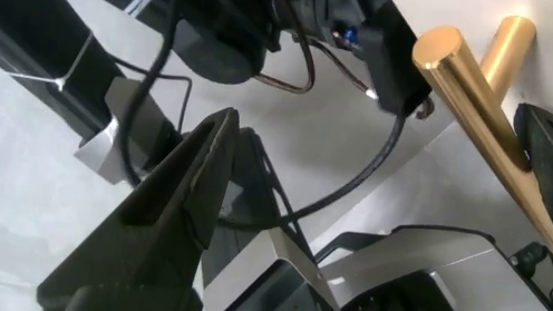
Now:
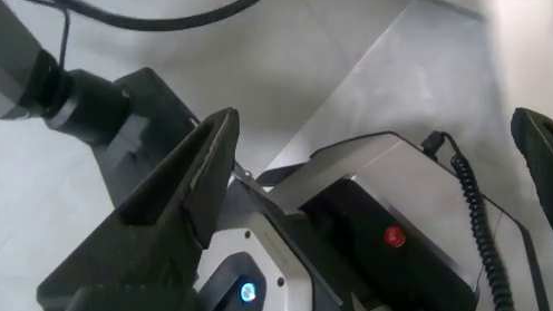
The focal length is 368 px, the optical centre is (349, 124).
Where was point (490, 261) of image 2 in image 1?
out of view
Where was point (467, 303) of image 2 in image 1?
out of view
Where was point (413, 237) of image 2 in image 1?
out of view
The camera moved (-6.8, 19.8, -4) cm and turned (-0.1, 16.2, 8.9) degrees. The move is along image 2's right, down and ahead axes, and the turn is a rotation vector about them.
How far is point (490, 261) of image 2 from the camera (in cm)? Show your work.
Match in image 1: out of view, so can't triangulate
Depth ≈ 44.4 cm
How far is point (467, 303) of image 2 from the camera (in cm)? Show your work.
Match in image 1: out of view, so can't triangulate
Depth ≈ 43.9 cm
